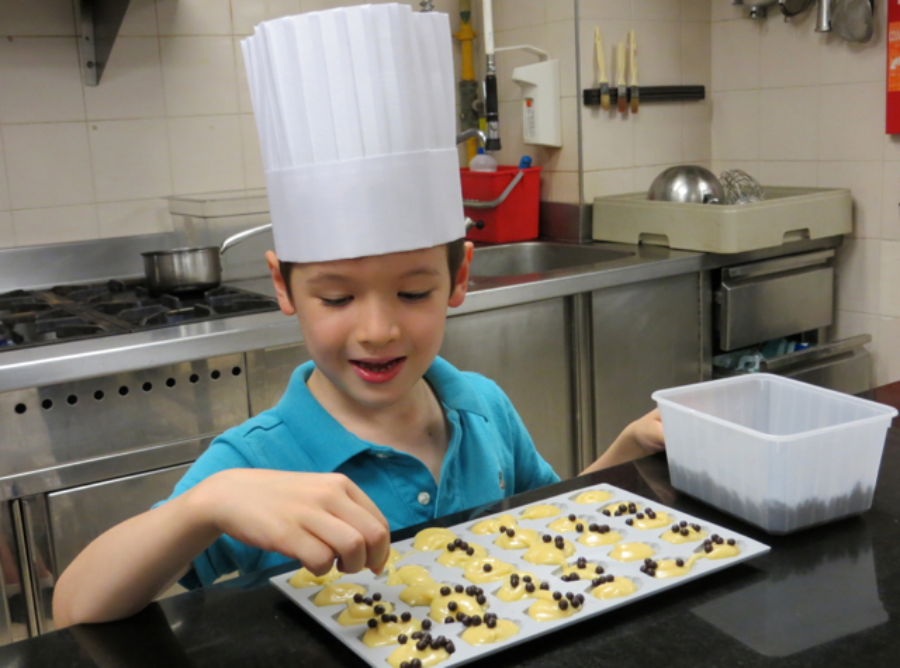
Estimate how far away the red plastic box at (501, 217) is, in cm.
266.2
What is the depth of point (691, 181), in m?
2.455
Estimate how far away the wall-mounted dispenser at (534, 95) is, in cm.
260.5
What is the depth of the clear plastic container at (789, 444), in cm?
83.8
